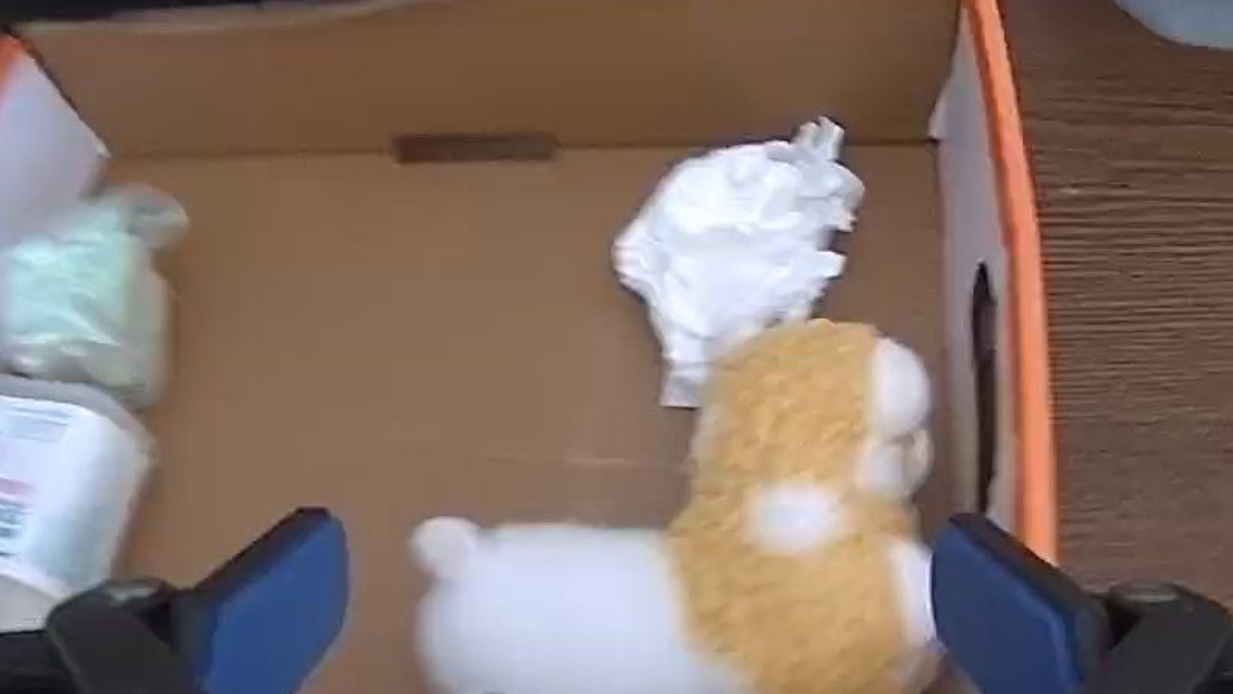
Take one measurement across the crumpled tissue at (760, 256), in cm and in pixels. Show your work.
Physical span ~ 6.4 cm
Edges: (641, 301), (854, 222)
Span in the image = sqrt((854 - 641)**2 + (301 - 222)**2) = 227 px
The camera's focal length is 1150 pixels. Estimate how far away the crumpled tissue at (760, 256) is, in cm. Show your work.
Distance from the camera = focal length * physical span / span in the image = 1150 * 6.4 / 227 = 32.4 cm
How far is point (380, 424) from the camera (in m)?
0.332
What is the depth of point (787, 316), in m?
0.305
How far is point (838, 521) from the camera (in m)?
0.233
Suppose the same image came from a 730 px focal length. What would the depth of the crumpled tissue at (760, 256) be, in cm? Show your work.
Distance from the camera = focal length * physical span / span in the image = 730 * 6.4 / 227 = 20.6 cm
